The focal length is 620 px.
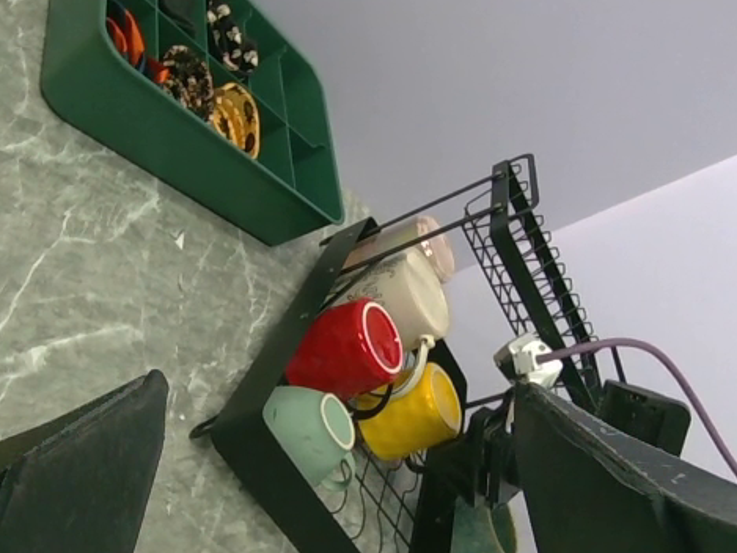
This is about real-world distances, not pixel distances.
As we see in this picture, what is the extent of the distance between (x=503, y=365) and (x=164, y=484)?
292 millimetres

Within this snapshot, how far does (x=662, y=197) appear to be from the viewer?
1.009 meters

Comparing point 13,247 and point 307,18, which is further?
point 307,18

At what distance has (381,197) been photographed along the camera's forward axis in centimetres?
97.3

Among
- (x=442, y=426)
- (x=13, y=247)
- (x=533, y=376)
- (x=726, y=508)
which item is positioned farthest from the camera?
(x=442, y=426)

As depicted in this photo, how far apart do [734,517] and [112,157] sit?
0.527 m

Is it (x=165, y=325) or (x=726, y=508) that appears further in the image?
(x=165, y=325)

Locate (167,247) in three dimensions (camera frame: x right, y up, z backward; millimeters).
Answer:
(-172, 24, -526)

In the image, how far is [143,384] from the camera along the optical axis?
135mm

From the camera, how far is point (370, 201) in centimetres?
98.0

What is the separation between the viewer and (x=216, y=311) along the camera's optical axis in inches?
21.62

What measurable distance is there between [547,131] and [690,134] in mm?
224

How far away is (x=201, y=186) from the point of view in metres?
0.565

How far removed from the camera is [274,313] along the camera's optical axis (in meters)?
0.629

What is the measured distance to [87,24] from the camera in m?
0.441

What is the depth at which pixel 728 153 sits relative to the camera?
968mm

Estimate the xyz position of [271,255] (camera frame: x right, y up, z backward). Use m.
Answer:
(-0.106, 0.022, -0.671)

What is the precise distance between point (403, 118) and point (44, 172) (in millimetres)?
517

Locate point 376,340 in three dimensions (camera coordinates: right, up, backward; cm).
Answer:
(0.7, -5.7, -54.5)

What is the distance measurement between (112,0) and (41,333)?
10.59 inches

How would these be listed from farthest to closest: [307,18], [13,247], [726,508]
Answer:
[307,18] → [13,247] → [726,508]

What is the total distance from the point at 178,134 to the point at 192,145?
1.8 cm

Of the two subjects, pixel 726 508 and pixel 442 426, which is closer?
pixel 726 508
